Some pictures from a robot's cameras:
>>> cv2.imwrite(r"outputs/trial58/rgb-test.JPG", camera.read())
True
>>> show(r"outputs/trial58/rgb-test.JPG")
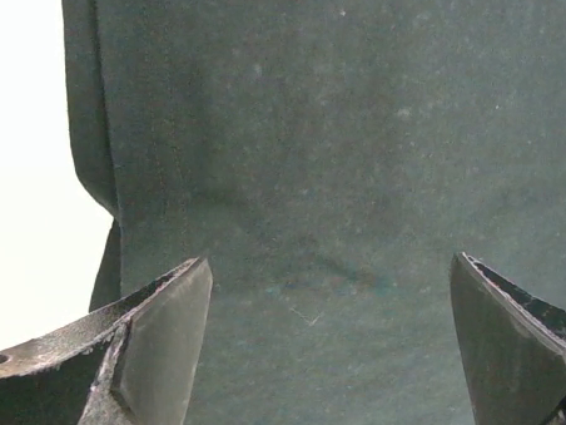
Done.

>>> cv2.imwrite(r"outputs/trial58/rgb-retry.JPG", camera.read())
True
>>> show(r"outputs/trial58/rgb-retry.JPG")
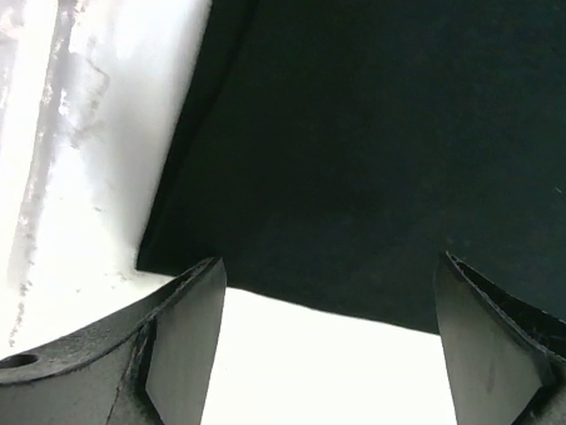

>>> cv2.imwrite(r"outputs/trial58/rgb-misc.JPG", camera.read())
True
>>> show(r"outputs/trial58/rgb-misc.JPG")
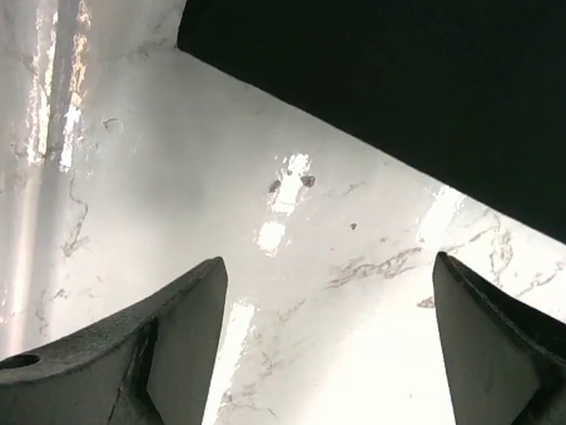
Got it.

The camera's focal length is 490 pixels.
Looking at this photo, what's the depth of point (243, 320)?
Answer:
It's roughly 200 millimeters from the lens.
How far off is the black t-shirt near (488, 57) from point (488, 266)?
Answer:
About 93 millimeters, straight-line.
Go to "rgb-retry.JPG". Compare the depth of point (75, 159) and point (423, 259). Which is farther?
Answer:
The farther one is point (423, 259).
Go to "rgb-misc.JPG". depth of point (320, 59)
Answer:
Roughly 152 millimeters from the viewpoint.
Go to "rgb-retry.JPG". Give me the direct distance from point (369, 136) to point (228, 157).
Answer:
About 44 millimeters.
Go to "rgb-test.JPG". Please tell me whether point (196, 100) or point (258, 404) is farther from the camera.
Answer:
It's point (258, 404).
